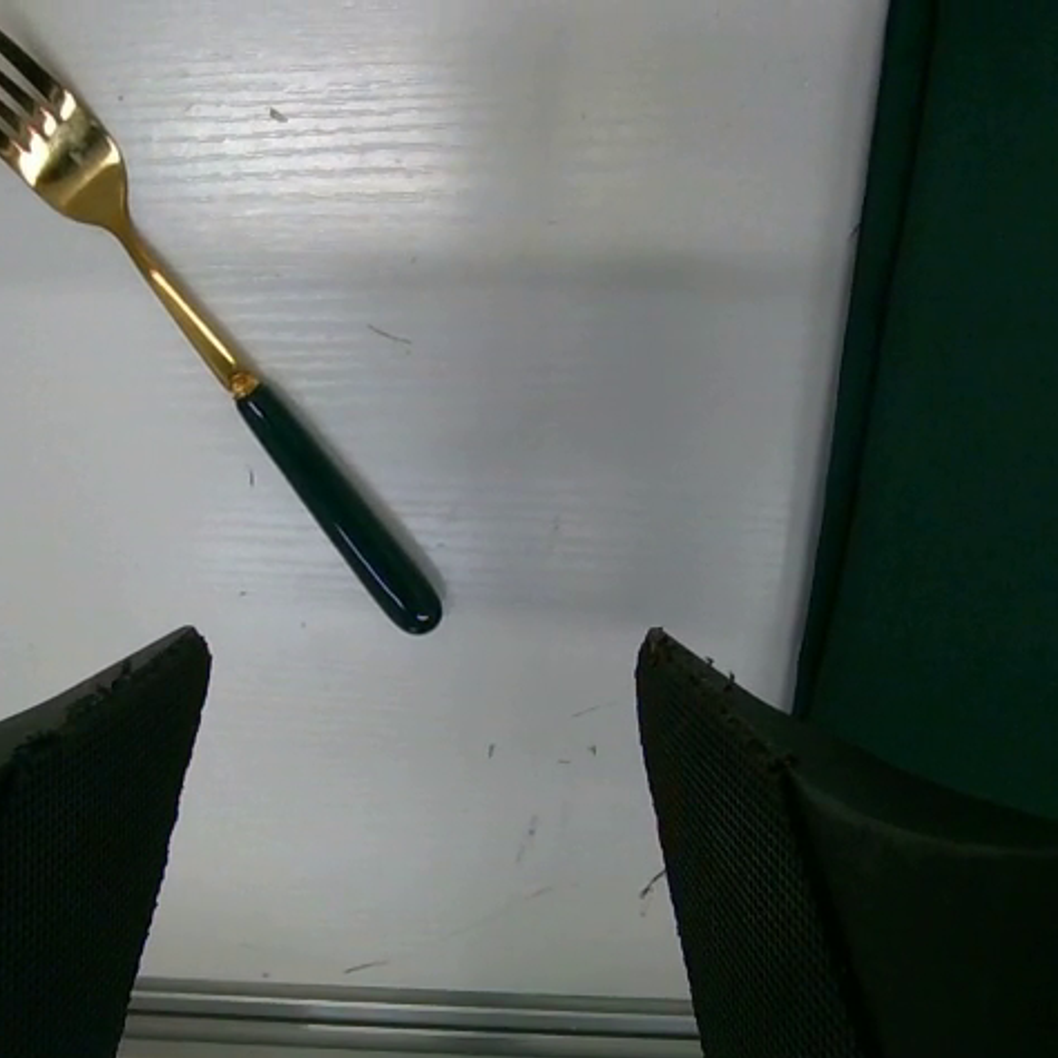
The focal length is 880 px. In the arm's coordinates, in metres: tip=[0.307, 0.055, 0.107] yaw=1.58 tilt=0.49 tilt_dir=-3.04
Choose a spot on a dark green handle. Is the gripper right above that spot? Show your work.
Dark green handle: at (358, 534)
Where the gripper would land: (448, 470)
Offset right in the picture ≈ -0.024 m
Offset up in the picture ≈ -0.017 m
Picture right, in the arm's axes = (cos(yaw), sin(yaw)) = (cos(1.58), sin(1.58)) = (-0.009, 1.000)
Picture up, in the arm's axes = (-sin(yaw), cos(yaw)) = (-1.000, -0.009)
Move = offset right × picture right + offset up × picture up = -0.024 × (-0.009, 1.000) + (-0.017) × (-1.000, -0.009) = (0.017, -0.024) m
New position = tip + move = (0.307, 0.055) + (0.017, -0.024) = (0.324, 0.031) m
Distance to move = √(0.017² + (-0.024)²) = 0.029 m
Lined up (within 0.02 m)? 0.029 ≥ 0.02, so no
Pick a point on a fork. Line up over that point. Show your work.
Fork: at (52, 139)
Where the gripper would land: (448, 470)
Offset right in the picture ≈ -0.092 m
Offset up in the picture ≈ 0.083 m
Picture right, in the arm's axes = (cos(yaw), sin(yaw)) = (cos(1.58), sin(1.58)) = (-0.009, 1.000)
Picture up, in the arm's axes = (-sin(yaw), cos(yaw)) = (-1.000, -0.009)
Move = offset right × picture right + offset up × picture up = -0.092 × (-0.009, 1.000) + 0.083 × (-1.000, -0.009) = (-0.082, -0.093) m
New position = tip + move = (0.307, 0.055) + (-0.082, -0.093) = (0.225, -0.038) m
Distance to move = √((-0.082)² + (-0.093)²) = 0.124 m
Lined up before the move (within 0.02 m)? 0.124 ≥ 0.02, so no
